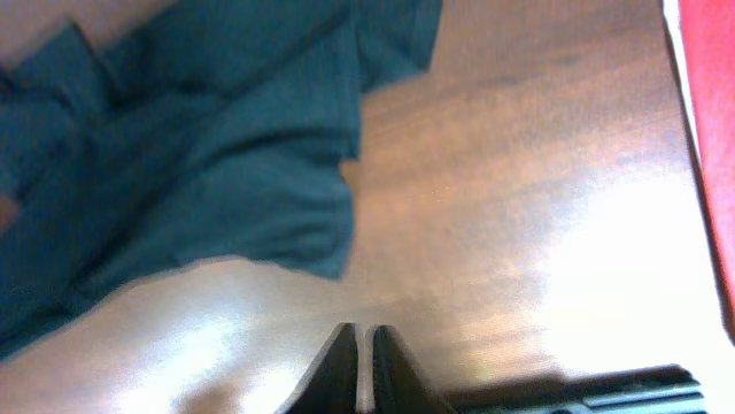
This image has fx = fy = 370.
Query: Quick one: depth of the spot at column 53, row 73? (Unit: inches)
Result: 19.3 inches
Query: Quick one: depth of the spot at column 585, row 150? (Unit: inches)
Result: 13.8 inches
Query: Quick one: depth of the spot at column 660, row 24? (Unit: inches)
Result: 12.7 inches
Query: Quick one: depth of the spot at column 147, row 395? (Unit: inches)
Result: 21.4 inches
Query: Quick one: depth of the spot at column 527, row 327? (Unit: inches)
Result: 15.4 inches
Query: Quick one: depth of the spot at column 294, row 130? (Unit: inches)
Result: 16.5 inches
